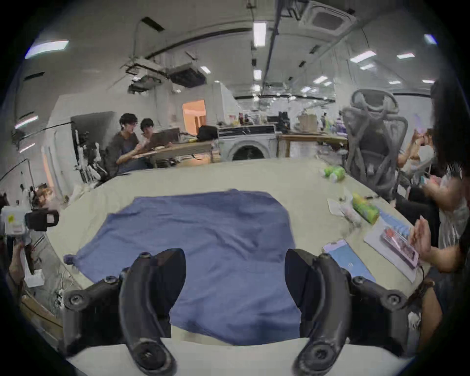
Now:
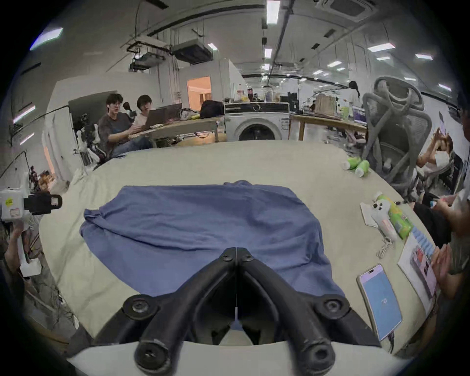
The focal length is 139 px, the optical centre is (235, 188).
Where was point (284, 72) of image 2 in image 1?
[274, 92]
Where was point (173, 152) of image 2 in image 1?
[174, 170]
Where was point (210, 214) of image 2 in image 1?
[209, 212]
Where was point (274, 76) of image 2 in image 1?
[265, 97]
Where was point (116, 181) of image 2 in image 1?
[125, 194]
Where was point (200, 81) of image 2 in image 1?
[195, 104]
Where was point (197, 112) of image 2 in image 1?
[194, 136]
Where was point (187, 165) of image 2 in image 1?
[188, 181]
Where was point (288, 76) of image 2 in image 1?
[278, 95]
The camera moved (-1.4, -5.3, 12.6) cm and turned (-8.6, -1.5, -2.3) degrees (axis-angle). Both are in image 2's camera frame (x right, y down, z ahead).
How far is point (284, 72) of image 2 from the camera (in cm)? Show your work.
Match in image 1: (274, 92)
Lens distortion: too large to triangulate
Estimated depth ≈ 551.2 cm
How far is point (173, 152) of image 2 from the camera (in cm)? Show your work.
Match in image 1: (174, 170)
Lens distortion: too large to triangulate
Estimated depth ≈ 88.0 cm
